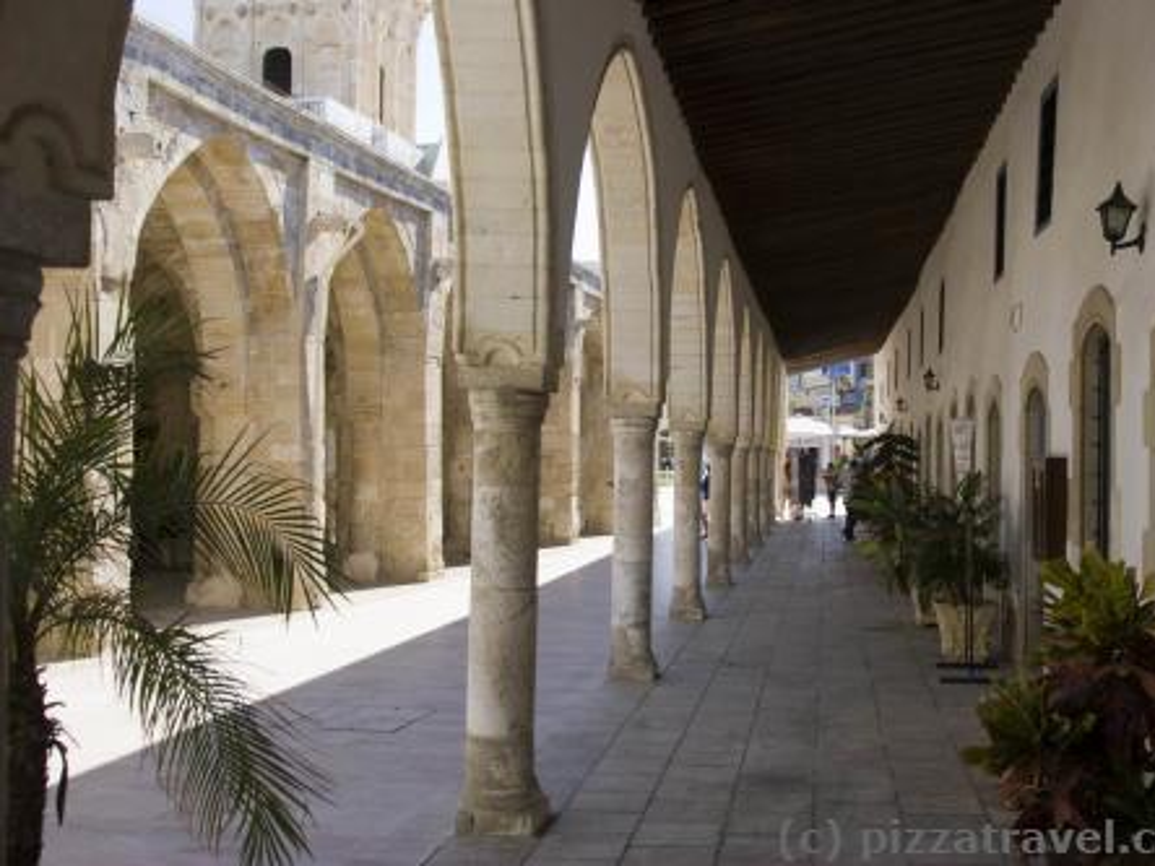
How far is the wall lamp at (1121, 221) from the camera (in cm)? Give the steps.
Opposite edges: (1113, 187), (1143, 251)
True size ≈ 37.5 cm
Size in pixels = √((1143 − 1113)² + (251 − 187)²) = 71 px
Focal length ≈ 1290 px
Depth = focal length × true size / size in pixels = 1290 × 37.5 / 71 = 681.3 cm
